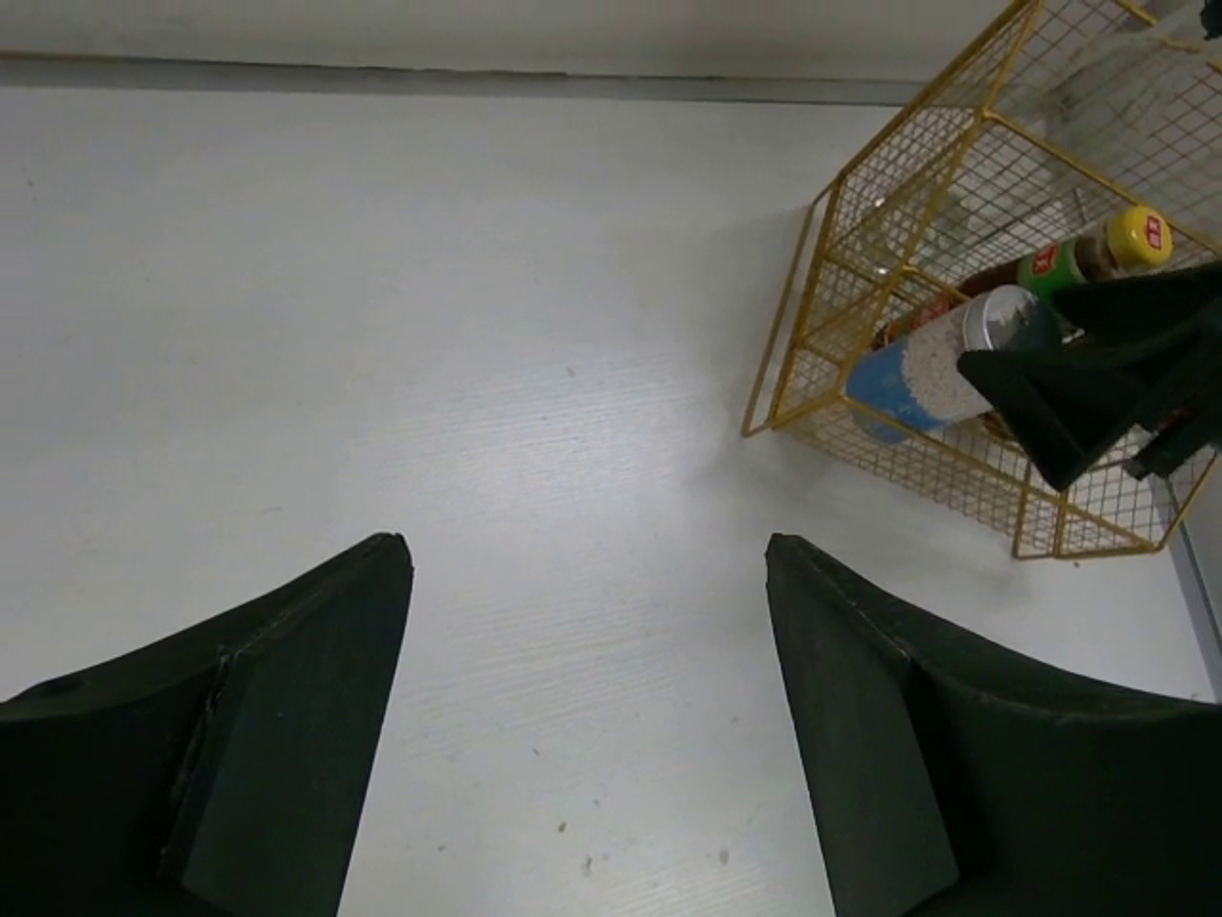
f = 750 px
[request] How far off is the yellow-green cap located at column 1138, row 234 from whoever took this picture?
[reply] 36.7 centimeters
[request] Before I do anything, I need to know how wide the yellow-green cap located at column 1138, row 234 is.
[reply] 3.1 centimeters
